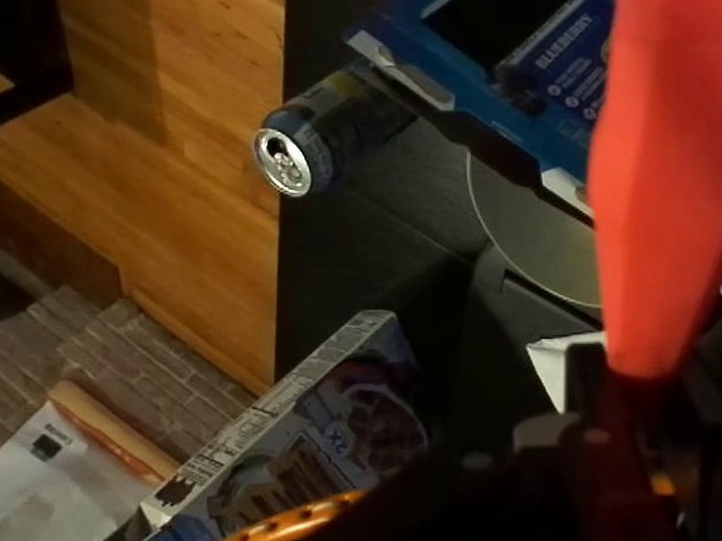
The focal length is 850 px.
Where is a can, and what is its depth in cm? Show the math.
Pixel: (343, 118)
Edges: (300, 95), (352, 163)
Size in pixels = √((352 - 300)² + (163 - 95)²) = 86 px
Physical size ≈ 6.3 cm
Depth = focal length · physical size / size in pixels = 850 · 6.3 / 86 = 62.3 cm
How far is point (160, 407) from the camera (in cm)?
351.8
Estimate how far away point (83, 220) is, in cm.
329.9
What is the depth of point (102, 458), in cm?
330.1
